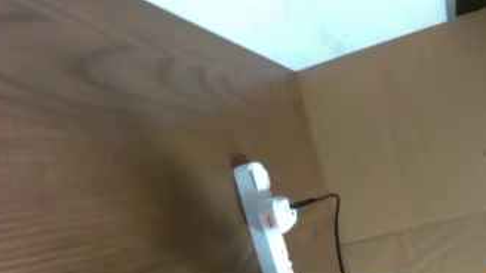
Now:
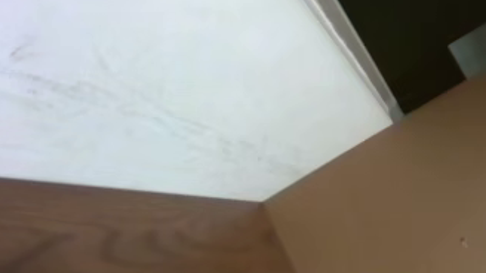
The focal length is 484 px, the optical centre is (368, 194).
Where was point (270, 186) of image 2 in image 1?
[310, 55]
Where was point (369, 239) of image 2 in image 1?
[395, 132]
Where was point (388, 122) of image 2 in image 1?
[443, 18]
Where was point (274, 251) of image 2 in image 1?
[300, 122]
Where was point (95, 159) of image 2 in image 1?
out of view
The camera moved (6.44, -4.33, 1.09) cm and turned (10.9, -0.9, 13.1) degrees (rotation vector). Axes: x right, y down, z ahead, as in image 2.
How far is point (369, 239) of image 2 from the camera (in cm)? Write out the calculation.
Same point in image 1: (395, 132)
Lens distortion: small
With the camera's turn undone = (395, 132) rotated by (-10.9, 0.9, -13.1) degrees = (398, 218)
Shift in x = 398 - 369 = 29 px
Pixels from centre = 398 - 368 = 30 px
Depth = (focal length * move right - pixels from centre * move ahead) / shift = (484 * 6.44 - 30 * 1.09) / 29 = (3116.96 - 32.7) / 29 = 3084.26 / 29 = 106.4 cm
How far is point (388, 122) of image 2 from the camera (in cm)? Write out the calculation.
Same point in image 1: (443, 18)
Lens distortion: small
With the camera's turn undone = (443, 18) rotated by (-10.9, 0.9, -13.1) degrees = (417, 103)
Shift in x = 417 - 388 = 29 px
Pixels from centre = 417 - 368 = 49 px
Depth = (focal length * move right - pixels from centre * move ahead) / shift = (484 * 6.44 - 49 * 1.09) / 29 = (3116.96 - 53.41) / 29 = 3063.55 / 29 = 105.6 cm
